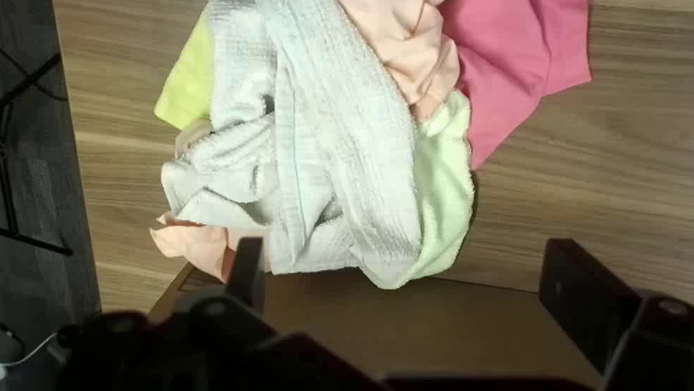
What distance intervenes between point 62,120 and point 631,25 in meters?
1.375

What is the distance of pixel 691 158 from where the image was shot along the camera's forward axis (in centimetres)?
44.3

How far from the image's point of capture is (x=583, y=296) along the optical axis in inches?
5.60

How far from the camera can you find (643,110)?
1.418 feet

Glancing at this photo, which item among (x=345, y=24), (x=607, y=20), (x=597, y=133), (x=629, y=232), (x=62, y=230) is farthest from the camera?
(x=62, y=230)

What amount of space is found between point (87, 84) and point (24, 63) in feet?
3.359

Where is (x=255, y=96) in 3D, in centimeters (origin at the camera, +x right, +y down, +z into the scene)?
(-7.0, -7.6, 39.3)

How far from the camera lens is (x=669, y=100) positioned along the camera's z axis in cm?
42.6

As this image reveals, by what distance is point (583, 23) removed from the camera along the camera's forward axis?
0.402 metres

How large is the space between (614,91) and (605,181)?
78 millimetres

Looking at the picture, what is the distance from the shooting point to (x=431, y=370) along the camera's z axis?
1.371 feet

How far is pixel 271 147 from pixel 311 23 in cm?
9.8

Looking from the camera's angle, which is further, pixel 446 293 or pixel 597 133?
pixel 446 293

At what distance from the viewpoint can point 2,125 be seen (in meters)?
1.287

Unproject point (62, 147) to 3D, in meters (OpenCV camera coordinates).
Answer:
(-0.794, -0.132, 1.393)

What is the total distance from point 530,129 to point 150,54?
1.148 ft

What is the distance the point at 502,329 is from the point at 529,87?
20.7 centimetres

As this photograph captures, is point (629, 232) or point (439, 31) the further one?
point (629, 232)

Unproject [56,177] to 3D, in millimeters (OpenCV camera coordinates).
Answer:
(-838, -53, 1439)

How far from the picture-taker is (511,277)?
1.700 feet

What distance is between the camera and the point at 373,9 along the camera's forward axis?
362mm

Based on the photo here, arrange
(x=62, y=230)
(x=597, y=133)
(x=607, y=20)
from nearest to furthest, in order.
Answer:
(x=607, y=20) → (x=597, y=133) → (x=62, y=230)

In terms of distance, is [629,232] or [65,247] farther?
[65,247]
